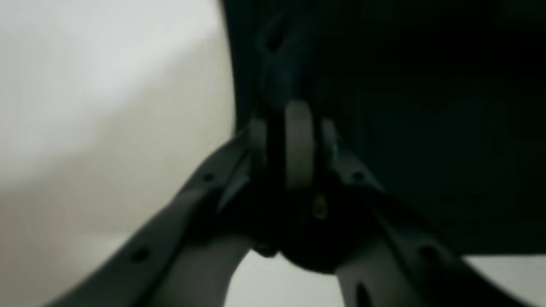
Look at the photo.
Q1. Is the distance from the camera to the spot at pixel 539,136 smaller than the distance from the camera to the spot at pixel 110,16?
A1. Yep

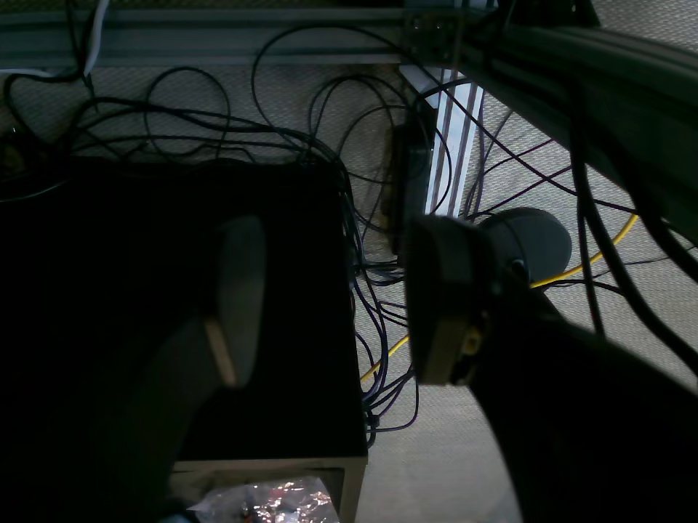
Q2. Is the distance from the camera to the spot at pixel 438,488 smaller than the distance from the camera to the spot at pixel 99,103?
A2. Nope

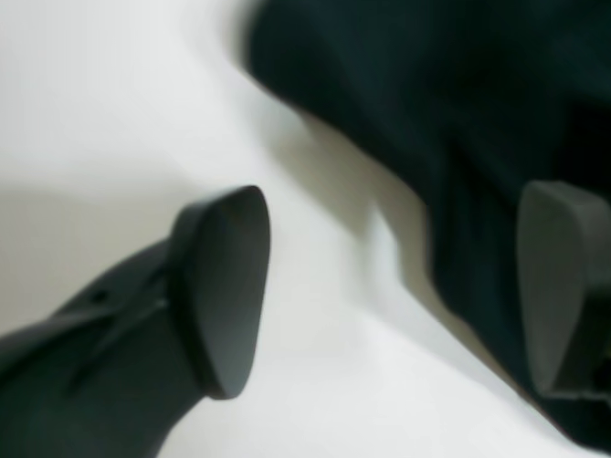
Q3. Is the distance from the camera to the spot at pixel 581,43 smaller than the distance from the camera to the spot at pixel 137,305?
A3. Nope

